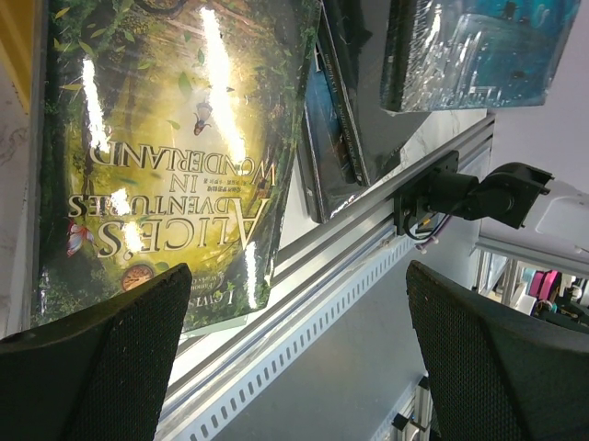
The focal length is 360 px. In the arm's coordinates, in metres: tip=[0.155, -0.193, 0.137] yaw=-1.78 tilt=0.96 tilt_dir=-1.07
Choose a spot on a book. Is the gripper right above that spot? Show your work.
Book: at (167, 121)
Where the gripper would land: (190, 225)
Error right in the picture: about -0.009 m
Error up in the picture: about 0.057 m
Picture right, in the arm's axes = (cos(yaw), sin(yaw)) = (cos(-1.78), sin(-1.78)) = (-0.208, -0.978)
Picture up, in the arm's axes = (-sin(yaw), cos(yaw)) = (0.978, -0.208)
Move = error right * picture right + error up * picture up = -0.009 * (-0.208, -0.978) + 0.057 * (0.978, -0.208) = (0.058, -0.003) m
Target = tip + move = (0.155, -0.193) + (0.058, -0.003) = (0.213, -0.196) m
Length of the move = sqrt(0.058^2 + (-0.003)^2) = 0.058 m
Lined up (within 0.02 m)? 0.058 >= 0.02, so no
